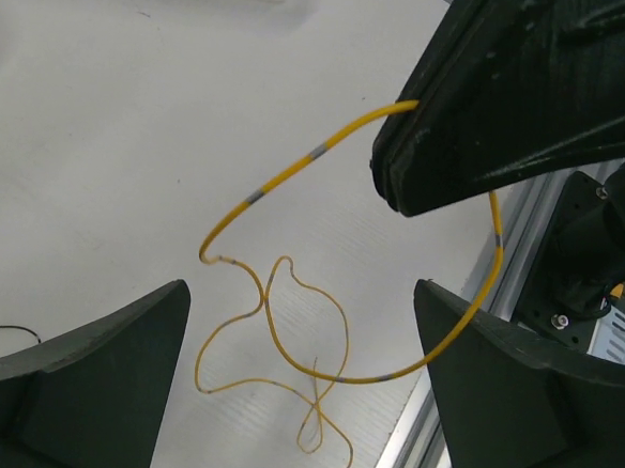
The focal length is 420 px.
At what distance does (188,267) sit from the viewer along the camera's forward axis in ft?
1.084

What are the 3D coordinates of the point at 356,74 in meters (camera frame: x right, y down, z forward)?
(0.048, -0.172, 0.456)

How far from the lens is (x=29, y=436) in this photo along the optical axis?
63 mm

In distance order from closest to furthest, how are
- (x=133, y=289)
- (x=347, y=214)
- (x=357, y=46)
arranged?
(x=133, y=289), (x=347, y=214), (x=357, y=46)

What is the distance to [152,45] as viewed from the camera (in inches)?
16.23

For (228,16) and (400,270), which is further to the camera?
(228,16)

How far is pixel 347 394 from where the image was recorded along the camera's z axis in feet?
1.044

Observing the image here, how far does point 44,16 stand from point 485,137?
1.559ft

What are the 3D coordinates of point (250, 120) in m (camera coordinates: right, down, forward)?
(-0.059, -0.109, 0.401)

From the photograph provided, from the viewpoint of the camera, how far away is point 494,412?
8.8 centimetres

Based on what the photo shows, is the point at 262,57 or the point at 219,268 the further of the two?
the point at 262,57

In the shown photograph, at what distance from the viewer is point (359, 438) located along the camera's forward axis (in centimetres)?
30.7

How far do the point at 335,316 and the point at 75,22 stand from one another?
0.374 metres

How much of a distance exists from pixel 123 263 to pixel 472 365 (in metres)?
0.287

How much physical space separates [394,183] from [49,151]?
358mm

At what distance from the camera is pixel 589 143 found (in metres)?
0.076

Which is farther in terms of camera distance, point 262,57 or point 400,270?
point 262,57

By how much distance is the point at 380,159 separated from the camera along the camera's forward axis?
8.4 cm

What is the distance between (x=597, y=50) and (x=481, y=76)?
18 mm

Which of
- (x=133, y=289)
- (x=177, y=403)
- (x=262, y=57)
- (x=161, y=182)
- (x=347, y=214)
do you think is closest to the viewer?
(x=177, y=403)

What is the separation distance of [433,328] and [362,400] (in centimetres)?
21.3

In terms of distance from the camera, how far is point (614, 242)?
0.348m

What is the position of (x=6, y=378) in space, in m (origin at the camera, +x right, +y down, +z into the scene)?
(-0.048, 0.023, 0.063)
